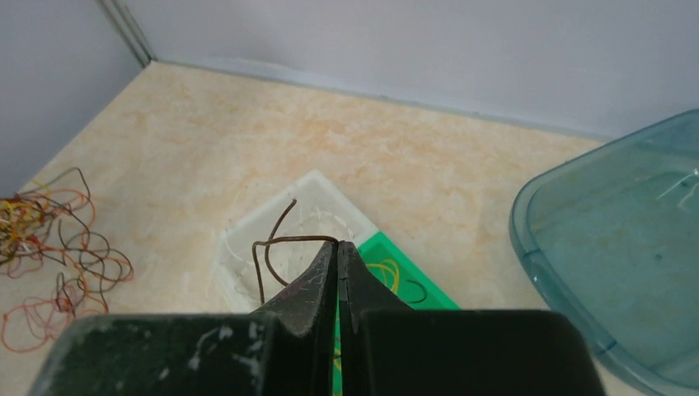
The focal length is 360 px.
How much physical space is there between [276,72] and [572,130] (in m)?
0.528

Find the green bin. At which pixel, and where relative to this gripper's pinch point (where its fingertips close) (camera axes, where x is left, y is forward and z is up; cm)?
(412, 272), offset (-6.8, 21.5, -5.3)

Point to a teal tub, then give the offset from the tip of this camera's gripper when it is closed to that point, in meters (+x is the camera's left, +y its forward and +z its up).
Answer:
(610, 239), offset (-0.334, 0.297, -0.029)

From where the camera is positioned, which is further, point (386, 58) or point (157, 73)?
point (157, 73)

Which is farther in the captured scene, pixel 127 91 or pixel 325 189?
pixel 127 91

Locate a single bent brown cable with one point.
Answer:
(281, 239)

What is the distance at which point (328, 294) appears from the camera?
3.50 inches

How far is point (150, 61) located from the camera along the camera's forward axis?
78.0 cm

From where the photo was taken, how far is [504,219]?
1.559ft

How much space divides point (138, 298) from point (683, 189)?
737 millimetres

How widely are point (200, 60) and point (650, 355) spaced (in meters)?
0.856

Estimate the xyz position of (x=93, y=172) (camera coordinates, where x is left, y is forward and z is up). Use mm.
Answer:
(428, 588, 46)

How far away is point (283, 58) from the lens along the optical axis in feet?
2.213

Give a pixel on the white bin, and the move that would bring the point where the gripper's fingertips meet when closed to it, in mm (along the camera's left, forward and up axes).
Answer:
(239, 264), offset (134, 296, -59)

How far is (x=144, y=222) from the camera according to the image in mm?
523

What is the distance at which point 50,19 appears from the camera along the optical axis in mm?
610

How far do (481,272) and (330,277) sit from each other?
381 millimetres

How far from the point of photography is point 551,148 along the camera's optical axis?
0.535 metres

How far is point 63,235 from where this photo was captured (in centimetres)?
52.2

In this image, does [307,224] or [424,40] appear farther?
[424,40]

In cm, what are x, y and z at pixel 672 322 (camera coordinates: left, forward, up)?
(-35.4, 38.7, -13.4)
